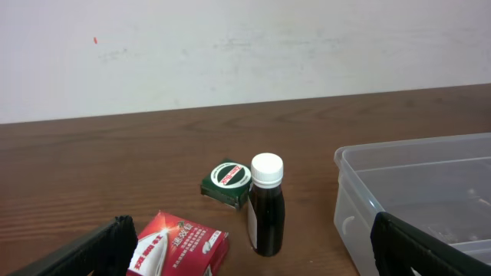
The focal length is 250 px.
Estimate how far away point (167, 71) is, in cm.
55.1
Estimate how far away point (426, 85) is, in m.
0.668
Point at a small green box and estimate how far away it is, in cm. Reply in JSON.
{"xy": [225, 184], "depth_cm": 33.5}
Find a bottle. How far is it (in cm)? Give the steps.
Location: (266, 202)
Edge pixels: (248, 205), (284, 205)
Span in pixels = 284 − 248 = 36 px
Actual span ≈ 3.6 cm
Depth = focal length × actual span ÷ span in pixels = 250 × 3.6 ÷ 36 = 25.0 cm
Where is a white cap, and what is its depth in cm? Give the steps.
Location: (266, 165)
Edge pixels: (266, 153), (266, 188)
Span in pixels = 188 − 153 = 35 px
Actual span ≈ 3.2 cm
Depth = focal length × actual span ÷ span in pixels = 250 × 3.2 ÷ 35 = 22.9 cm
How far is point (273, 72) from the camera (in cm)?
58.4
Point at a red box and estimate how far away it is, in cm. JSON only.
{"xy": [182, 248], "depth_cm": 24.1}
